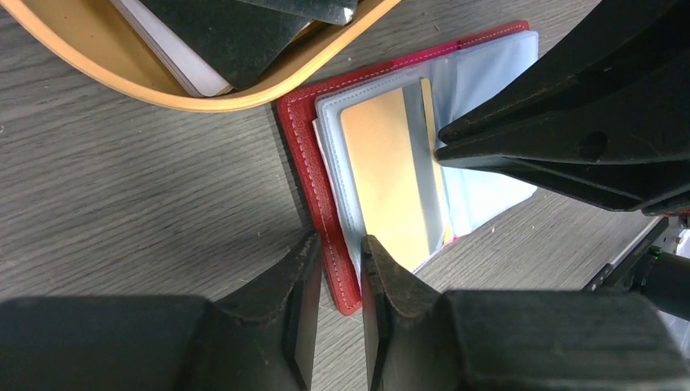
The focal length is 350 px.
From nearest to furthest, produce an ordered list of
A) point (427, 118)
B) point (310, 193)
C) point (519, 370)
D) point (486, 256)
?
1. point (519, 370)
2. point (310, 193)
3. point (427, 118)
4. point (486, 256)

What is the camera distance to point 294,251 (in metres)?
0.119

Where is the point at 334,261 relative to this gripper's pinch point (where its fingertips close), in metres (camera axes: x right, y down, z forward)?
(-0.002, 0.010, 0.003)

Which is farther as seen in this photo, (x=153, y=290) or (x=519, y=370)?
(x=153, y=290)

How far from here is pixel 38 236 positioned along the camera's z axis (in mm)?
100

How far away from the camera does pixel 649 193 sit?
0.114 meters

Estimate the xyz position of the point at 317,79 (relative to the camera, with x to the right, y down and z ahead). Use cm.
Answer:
(-1.0, -4.6, 13.7)

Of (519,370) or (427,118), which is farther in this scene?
(427,118)

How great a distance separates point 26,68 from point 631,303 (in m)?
0.132

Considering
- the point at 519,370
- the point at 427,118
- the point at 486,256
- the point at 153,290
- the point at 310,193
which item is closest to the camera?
the point at 519,370

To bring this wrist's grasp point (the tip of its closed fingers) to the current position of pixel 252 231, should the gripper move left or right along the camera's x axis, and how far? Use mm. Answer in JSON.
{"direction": "left", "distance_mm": 33}

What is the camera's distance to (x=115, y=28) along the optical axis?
88 mm

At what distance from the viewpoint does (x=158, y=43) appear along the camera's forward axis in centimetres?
8.7

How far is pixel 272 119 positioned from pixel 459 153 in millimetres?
79

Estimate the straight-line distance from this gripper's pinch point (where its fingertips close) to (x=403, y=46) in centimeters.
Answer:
9.0

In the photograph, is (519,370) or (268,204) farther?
(268,204)

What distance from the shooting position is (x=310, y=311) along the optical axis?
102 mm

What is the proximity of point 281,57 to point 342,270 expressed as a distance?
0.093 m

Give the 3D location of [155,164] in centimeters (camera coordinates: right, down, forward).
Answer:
(-6.1, -1.1, 11.2)

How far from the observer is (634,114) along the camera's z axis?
84mm

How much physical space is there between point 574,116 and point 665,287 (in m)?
0.382

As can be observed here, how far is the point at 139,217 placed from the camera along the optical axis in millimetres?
113

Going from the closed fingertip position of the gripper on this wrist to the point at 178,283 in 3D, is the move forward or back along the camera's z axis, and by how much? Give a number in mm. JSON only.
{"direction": "back", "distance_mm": 26}

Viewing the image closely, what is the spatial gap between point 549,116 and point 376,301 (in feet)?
0.276

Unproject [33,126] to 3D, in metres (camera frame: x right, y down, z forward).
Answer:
(-0.084, -0.019, 0.094)

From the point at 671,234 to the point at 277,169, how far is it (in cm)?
50.7

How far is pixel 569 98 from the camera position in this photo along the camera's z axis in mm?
116
